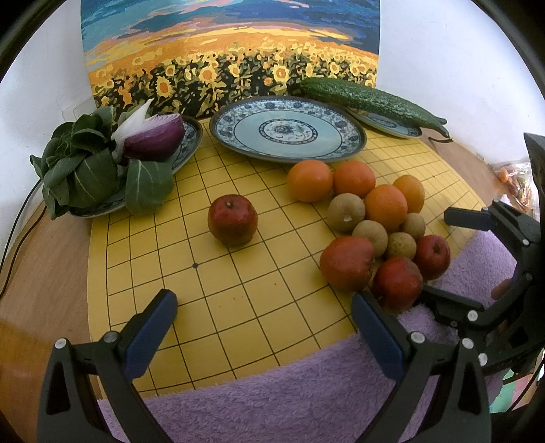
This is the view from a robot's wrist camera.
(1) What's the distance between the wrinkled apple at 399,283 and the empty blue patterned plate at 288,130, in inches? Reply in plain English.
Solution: Around 7.9 inches, point to point.
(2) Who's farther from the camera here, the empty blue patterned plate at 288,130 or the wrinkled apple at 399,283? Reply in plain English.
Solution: My answer is the empty blue patterned plate.
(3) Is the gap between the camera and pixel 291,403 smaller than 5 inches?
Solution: yes
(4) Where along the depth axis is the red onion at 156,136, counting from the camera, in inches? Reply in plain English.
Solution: About 5.5 inches from the camera.
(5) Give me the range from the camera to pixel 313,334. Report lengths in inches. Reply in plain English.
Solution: It's roughly 4.0 inches from the lens.
